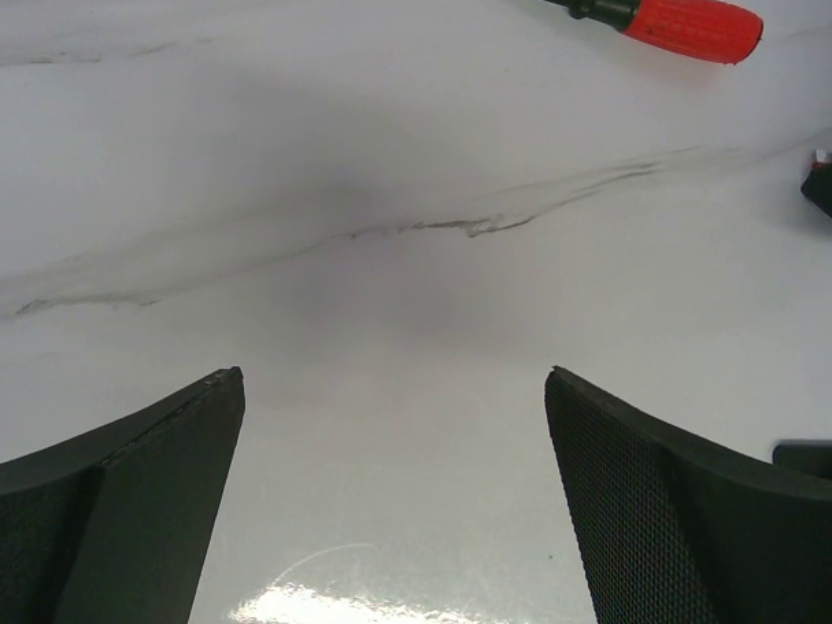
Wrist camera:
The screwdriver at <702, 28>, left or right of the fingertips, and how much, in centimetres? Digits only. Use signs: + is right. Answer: 13.9
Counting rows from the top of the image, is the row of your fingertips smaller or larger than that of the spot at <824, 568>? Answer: smaller
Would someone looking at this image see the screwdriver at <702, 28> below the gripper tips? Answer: no
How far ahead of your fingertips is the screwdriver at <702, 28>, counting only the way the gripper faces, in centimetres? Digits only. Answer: 15.7
